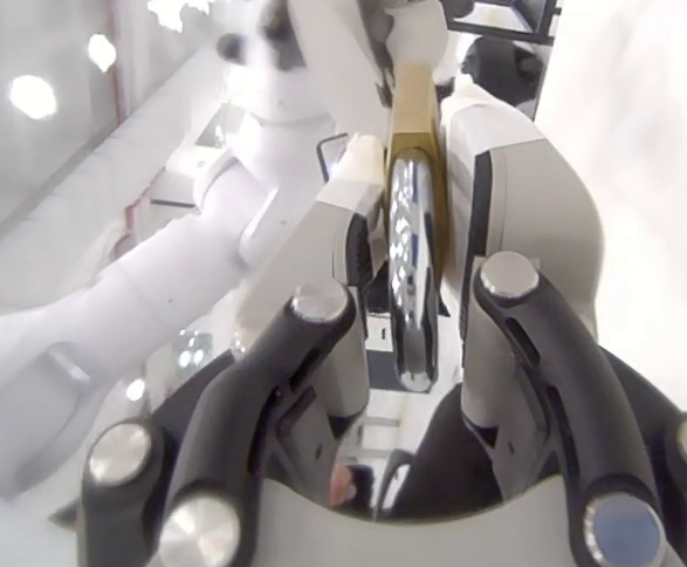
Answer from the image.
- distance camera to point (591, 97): 43 centimeters
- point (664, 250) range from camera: 31 centimeters
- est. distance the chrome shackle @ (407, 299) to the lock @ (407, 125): 3 centimeters
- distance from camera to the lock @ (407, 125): 11 centimeters
